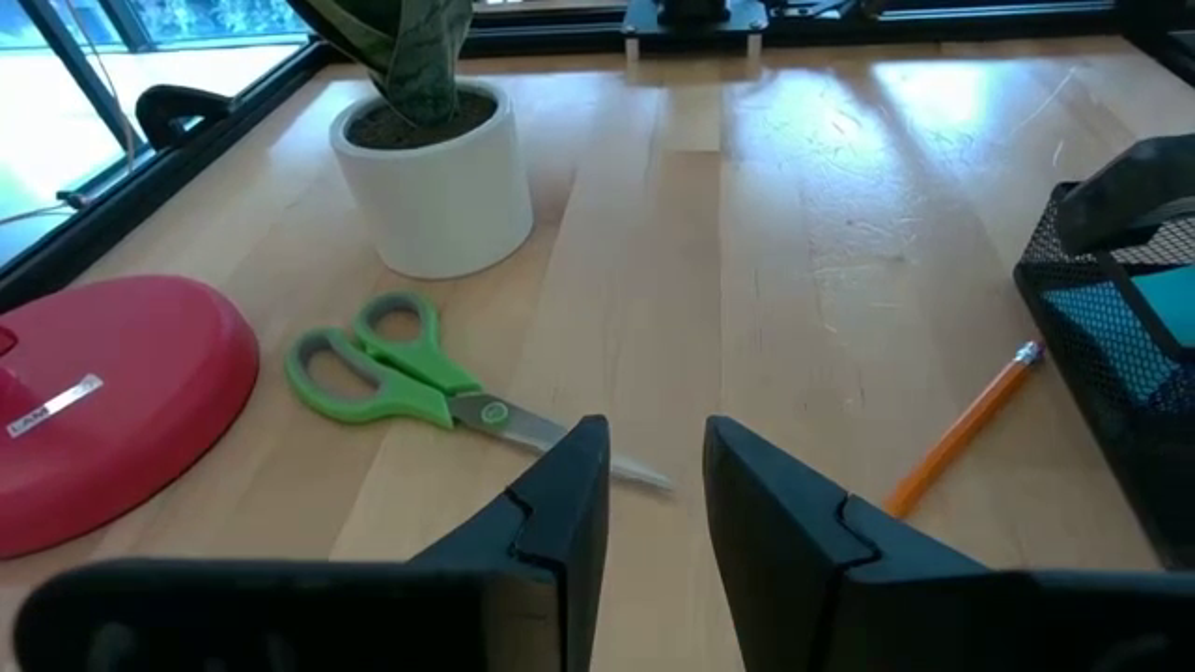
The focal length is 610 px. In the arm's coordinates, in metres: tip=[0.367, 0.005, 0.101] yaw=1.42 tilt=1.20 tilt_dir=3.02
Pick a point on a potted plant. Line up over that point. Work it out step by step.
Potted plant: pixel (439, 159)
Going straight down, the gripper lands: below the picture
Gap right in the picture ~ -0.090 m
Gap up in the picture ~ 0.202 m
Picture right, in the arm's axes = (cos(yaw), sin(yaw)) = (cos(1.42), sin(1.42)) = (0.150, 0.989)
Picture up, in the arm's axes = (-sin(yaw), cos(yaw)) = (-0.989, 0.150)
Move = gap right * picture right + gap up * picture up = -0.090 * (0.150, 0.989) + 0.202 * (-0.989, 0.150) = (-0.213, -0.059) m
New position = tip + move = (0.367, 0.005) + (-0.213, -0.059) = (0.154, -0.054) m
Length of the move = sqrt((-0.213)**2 + (-0.059)**2) = 0.221 m
Lined up to begin with (within 0.02 m)? 0.221 >= 0.02, so no
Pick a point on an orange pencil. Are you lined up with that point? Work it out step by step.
Orange pencil: pixel (966, 428)
Going straight down, the gripper lands: below the picture
Gap right in the picture ~ 0.124 m
Gap up in the picture ~ 0.085 m
Picture right, in the arm's axes = (cos(yaw), sin(yaw)) = (cos(1.42), sin(1.42)) = (0.150, 0.989)
Picture up, in the arm's axes = (-sin(yaw), cos(yaw)) = (-0.989, 0.150)
Move = gap right * picture right + gap up * picture up = 0.124 * (0.150, 0.989) + 0.085 * (-0.989, 0.150) = (-0.065, 0.135) m
New position = tip + move = (0.367, 0.005) + (-0.065, 0.135) = (0.302, 0.140) m
Length of the move = sqrt((-0.065)**2 + 0.135**2) = 0.150 m
Lined up (within 0.02 m)? 0.150 >= 0.02, so no
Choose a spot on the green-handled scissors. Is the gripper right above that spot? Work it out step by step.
Green-handled scissors: pixel (404, 374)
Going straight down, the gripper lands: below the picture
Gap right in the picture ~ -0.111 m
Gap up in the picture ~ 0.133 m
Picture right, in the arm's axes = (cos(yaw), sin(yaw)) = (cos(1.42), sin(1.42)) = (0.150, 0.989)
Picture up, in the arm's axes = (-sin(yaw), cos(yaw)) = (-0.989, 0.150)
Move = gap right * picture right + gap up * picture up = -0.111 * (0.150, 0.989) + 0.133 * (-0.989, 0.150) = (-0.148, -0.090) m
New position = tip + move = (0.367, 0.005) + (-0.148, -0.090) = (0.219, -0.085) m
Length of the move = sqrt((-0.148)**2 + (-0.090)**2) = 0.173 m
Lined up (within 0.02 m)? 0.173 >= 0.02, so no
